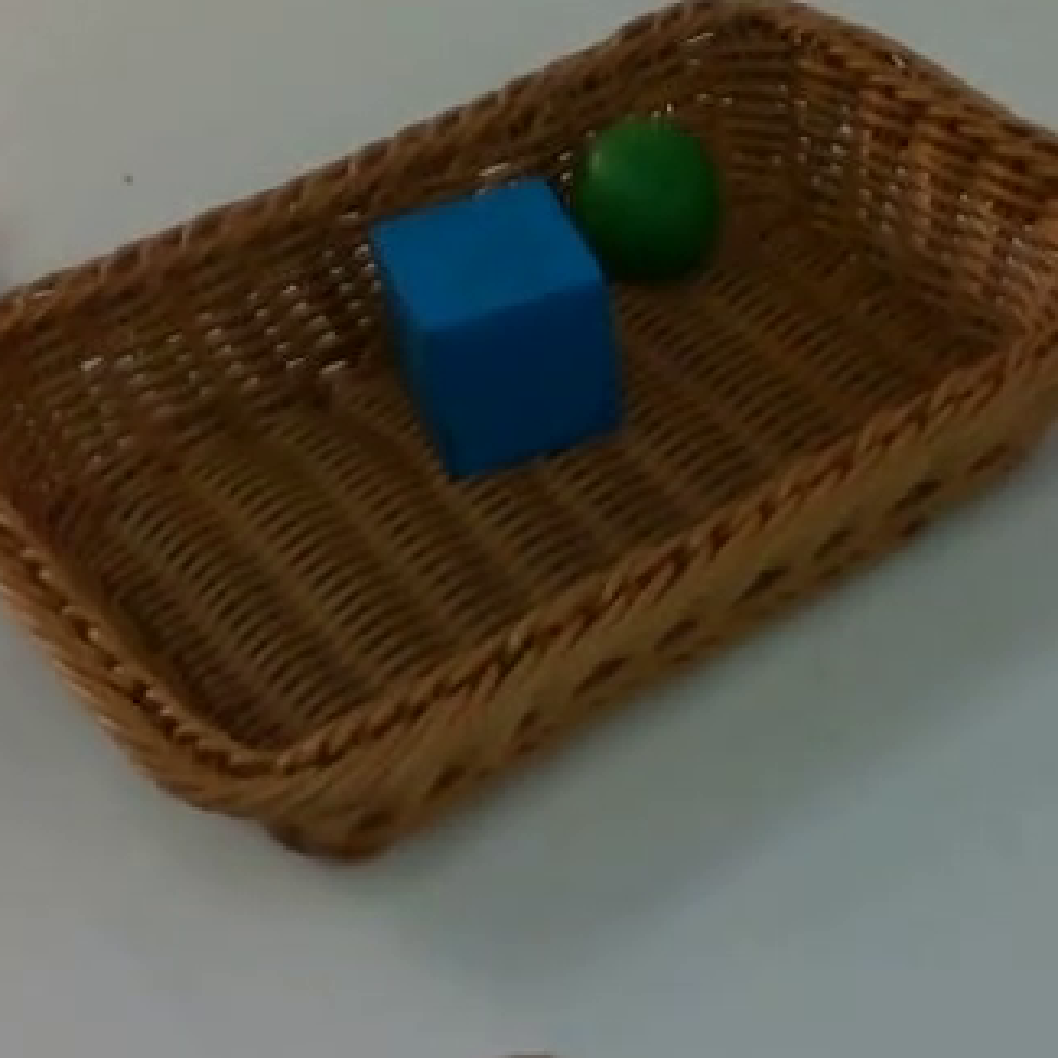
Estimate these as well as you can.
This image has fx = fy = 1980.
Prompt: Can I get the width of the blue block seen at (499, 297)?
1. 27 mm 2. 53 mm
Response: 2. 53 mm

